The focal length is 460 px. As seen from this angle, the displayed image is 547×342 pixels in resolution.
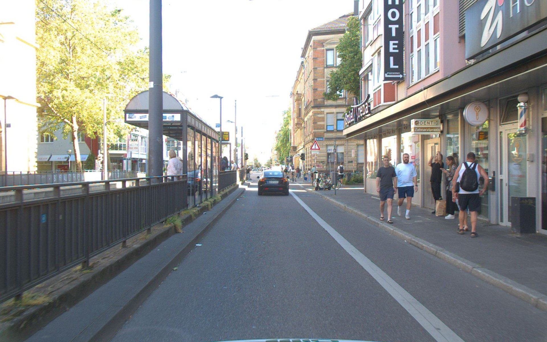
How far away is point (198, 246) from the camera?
30.0 feet

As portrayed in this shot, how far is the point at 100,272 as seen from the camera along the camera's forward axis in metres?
5.25

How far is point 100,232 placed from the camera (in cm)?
564

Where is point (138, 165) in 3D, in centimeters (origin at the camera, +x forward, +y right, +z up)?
(6920, -2101, 44)

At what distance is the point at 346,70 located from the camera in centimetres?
3875

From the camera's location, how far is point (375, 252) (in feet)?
28.6

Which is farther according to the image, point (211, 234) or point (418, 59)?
point (418, 59)

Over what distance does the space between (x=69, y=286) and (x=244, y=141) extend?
44851 millimetres

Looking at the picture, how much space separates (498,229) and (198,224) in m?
7.11

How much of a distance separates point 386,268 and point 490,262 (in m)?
1.69

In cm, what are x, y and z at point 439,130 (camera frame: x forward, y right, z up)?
(1459, 513, 113)

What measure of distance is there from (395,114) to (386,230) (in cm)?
551

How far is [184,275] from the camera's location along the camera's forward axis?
668 cm

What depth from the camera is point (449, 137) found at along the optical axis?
14.6m

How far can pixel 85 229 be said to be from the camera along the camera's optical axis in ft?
17.0

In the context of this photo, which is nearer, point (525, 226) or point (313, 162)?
point (525, 226)

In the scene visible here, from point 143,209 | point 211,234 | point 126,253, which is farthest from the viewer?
point 211,234

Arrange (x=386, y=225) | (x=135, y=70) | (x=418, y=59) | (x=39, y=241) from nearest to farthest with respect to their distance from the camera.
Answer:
1. (x=39, y=241)
2. (x=386, y=225)
3. (x=418, y=59)
4. (x=135, y=70)

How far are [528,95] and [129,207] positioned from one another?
27.1 feet

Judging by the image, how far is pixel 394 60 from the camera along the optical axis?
53.3ft

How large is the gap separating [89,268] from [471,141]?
1086cm

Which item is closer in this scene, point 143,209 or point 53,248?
point 53,248

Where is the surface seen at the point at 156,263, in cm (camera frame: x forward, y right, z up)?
(672, -178, -133)
